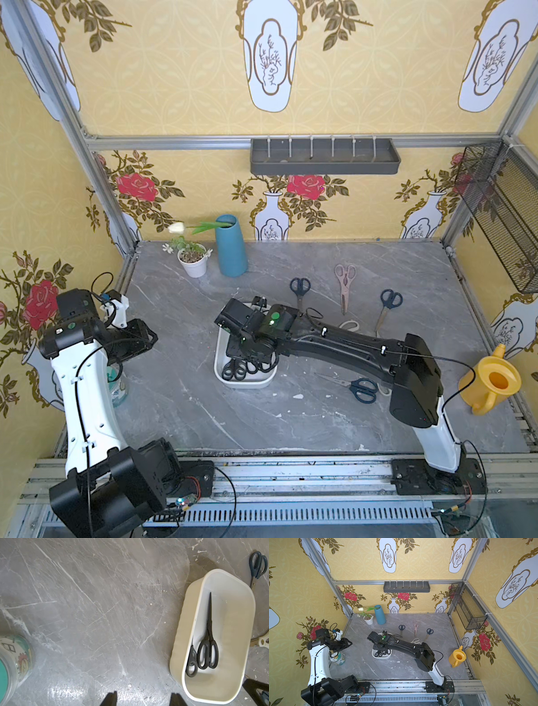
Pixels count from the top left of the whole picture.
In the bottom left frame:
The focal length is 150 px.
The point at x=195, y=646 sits 0.344 m from the camera.
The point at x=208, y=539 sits 0.350 m from the camera.
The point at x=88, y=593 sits 0.264 m from the camera.
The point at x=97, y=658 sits 0.272 m from the camera.
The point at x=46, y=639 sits 0.245 m from the camera.
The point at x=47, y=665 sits 0.247 m from the camera.
